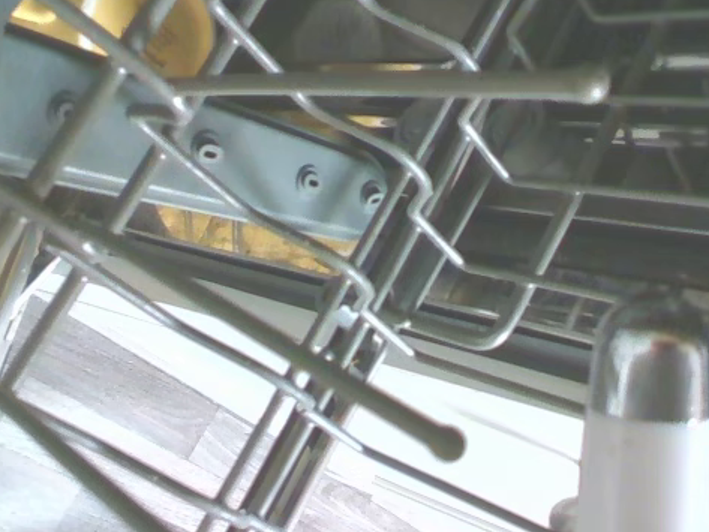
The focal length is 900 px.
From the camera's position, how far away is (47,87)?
0.644 ft

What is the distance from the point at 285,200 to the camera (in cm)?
25.0

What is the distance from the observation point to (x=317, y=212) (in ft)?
0.849

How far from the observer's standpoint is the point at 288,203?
25.1 cm

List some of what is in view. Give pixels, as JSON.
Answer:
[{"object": "rack wires", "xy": [378, 89]}]

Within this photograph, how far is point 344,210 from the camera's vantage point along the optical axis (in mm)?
265

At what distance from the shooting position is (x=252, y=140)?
239mm
